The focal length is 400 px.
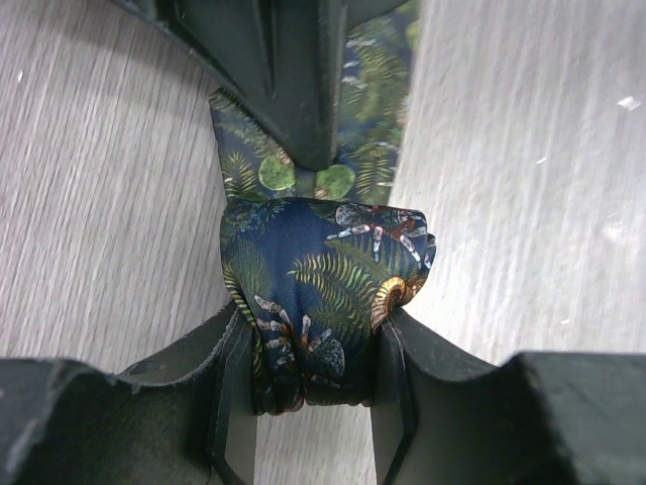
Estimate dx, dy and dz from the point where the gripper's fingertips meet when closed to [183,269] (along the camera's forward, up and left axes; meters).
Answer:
(0.022, 0.008, 0.057)

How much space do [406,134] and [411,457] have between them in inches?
5.63

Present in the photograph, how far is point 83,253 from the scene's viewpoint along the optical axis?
0.17m

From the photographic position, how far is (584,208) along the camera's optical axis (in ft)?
0.61

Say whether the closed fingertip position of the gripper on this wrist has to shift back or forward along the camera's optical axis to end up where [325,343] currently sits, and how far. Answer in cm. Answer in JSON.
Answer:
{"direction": "back", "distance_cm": 4.9}

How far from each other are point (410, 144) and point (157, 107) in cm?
11.4

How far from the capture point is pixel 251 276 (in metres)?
0.10

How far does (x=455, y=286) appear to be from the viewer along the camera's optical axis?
180 mm

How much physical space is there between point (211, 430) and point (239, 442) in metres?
0.02

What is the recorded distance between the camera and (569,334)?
0.598 ft

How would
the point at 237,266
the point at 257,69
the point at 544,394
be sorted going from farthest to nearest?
the point at 257,69 > the point at 237,266 > the point at 544,394

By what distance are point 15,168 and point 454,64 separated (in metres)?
0.20

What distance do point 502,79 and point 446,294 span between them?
0.11 m

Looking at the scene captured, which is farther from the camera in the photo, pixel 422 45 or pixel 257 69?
pixel 422 45

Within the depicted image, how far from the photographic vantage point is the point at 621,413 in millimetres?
31

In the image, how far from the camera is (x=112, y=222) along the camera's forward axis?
17.0 cm

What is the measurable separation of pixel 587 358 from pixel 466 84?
0.18m

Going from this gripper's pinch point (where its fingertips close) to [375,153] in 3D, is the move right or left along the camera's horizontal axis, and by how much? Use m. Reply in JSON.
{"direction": "right", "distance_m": 0.023}

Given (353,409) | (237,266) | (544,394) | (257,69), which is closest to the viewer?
(544,394)

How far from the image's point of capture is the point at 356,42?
0.15 metres

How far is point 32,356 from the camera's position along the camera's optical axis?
0.539 ft

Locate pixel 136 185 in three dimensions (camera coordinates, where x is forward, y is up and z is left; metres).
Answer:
(0.171, 0.026, 0.081)

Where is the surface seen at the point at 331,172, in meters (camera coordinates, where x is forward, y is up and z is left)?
(0.148, 0.027, -0.003)

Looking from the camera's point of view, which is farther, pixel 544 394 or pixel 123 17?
pixel 123 17

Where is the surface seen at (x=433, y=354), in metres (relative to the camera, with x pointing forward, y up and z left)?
(0.081, -0.023, -0.023)

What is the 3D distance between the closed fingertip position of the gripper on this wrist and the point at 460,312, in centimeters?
7.3

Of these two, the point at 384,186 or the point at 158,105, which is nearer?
the point at 384,186
